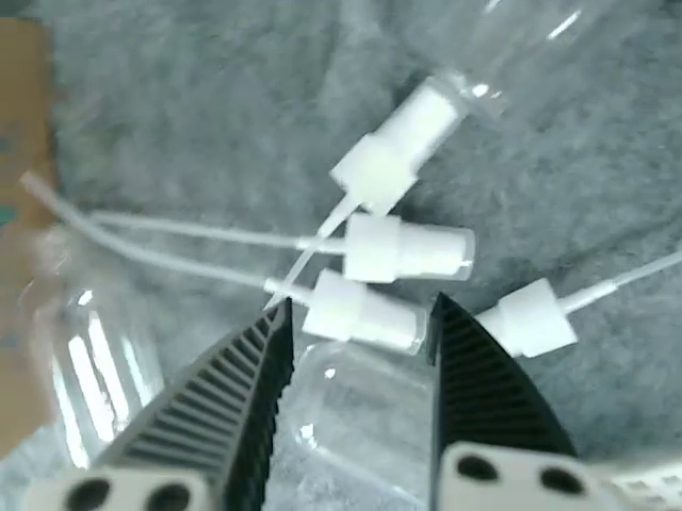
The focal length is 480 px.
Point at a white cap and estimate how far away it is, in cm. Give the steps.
Position in the image: (529, 324)
Edges: (510, 294), (540, 354)
Size in pixels = √((540 − 510)² + (354 − 294)²) = 67 px
Physical size ≈ 2.2 cm
Depth = focal length × physical size ÷ size in pixels = 480 × 2.2 ÷ 67 = 15.8 cm
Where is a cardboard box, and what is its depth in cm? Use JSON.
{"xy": [25, 50], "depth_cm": 16.6}
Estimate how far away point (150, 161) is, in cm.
17.5
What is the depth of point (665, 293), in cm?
16.3
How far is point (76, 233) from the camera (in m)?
0.19
